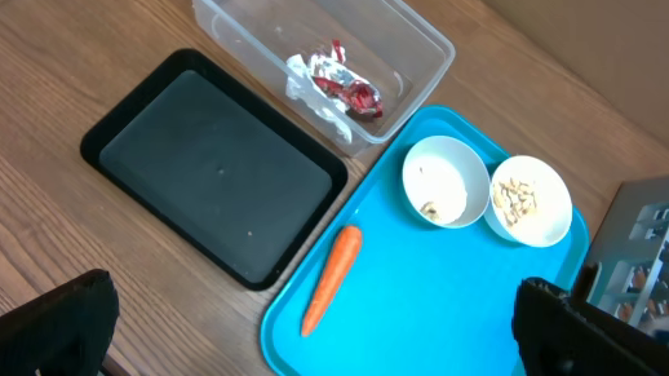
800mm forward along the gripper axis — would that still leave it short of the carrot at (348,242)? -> Nope
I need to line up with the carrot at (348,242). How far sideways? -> Right 3.7cm
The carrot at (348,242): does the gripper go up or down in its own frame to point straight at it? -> Down
